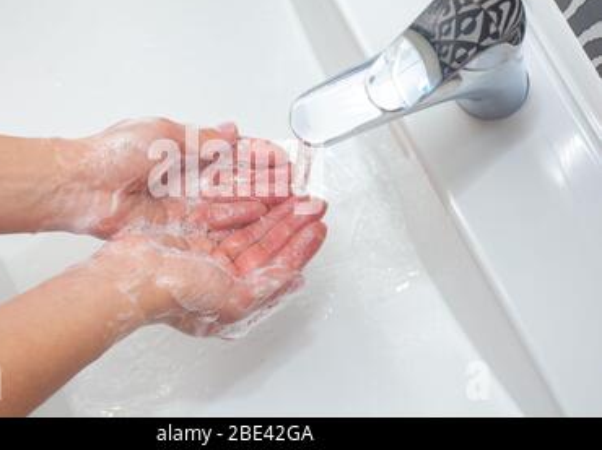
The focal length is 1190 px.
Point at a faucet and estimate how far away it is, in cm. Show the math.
Pixel: (430, 67)
Endpoints: (293, 130), (524, 21)
Span in the image = sqrt((524 - 293)**2 + (130 - 21)**2) = 255 px
Physical span ~ 16.0 cm
Depth = focal length * physical span / span in the image = 1190 * 16.0 / 255 = 74.7 cm
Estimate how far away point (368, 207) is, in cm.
94.6
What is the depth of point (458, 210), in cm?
80.1
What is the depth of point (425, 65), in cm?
73.8
